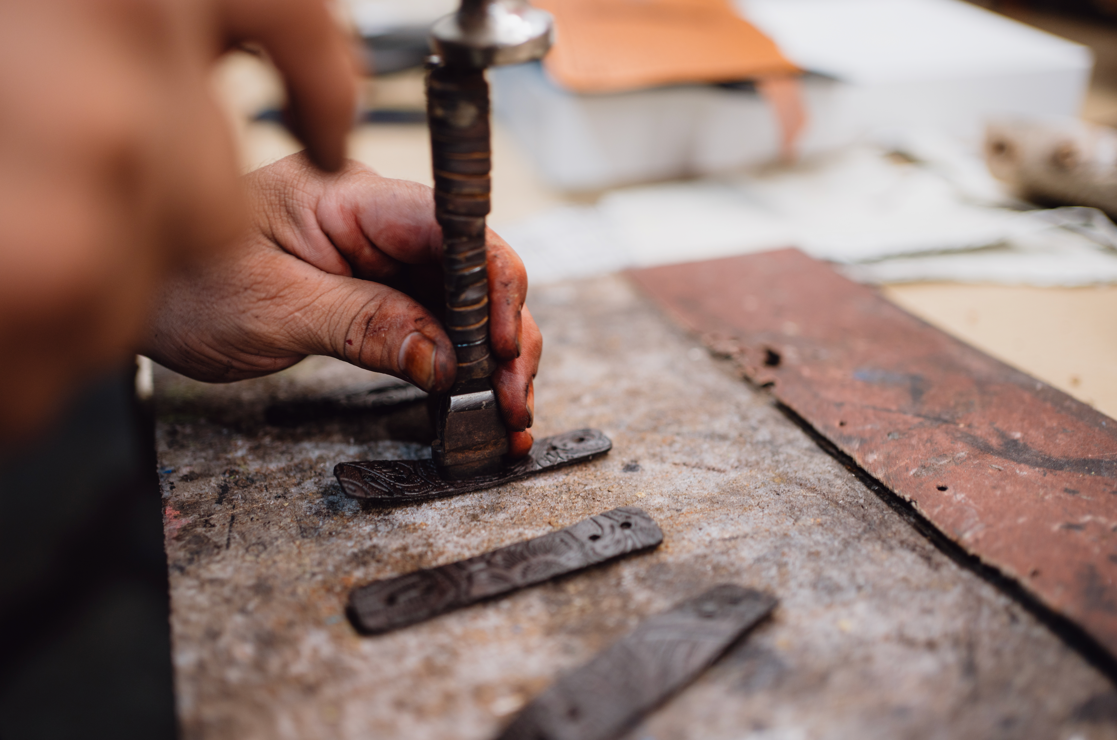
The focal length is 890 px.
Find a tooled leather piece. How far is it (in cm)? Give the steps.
Pixel: (500, 569)
Edges: (351, 616), (657, 524)
Size in pixels = √((657 - 351)² + (616 - 524)²) = 320 px
Real size ≈ 10.0 cm
Depth = focal length × real size / size in pixels = 890 × 10.0 / 320 = 27.8 cm
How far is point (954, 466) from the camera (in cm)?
32.6
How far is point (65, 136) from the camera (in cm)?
18.9
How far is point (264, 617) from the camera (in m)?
0.263
